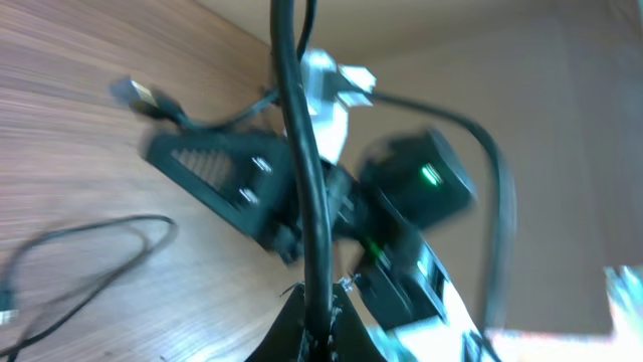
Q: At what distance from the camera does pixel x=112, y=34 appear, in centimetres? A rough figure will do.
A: About 44 cm.
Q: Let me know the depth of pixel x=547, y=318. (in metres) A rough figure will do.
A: It's 0.78 m away.
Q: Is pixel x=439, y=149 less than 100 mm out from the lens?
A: No
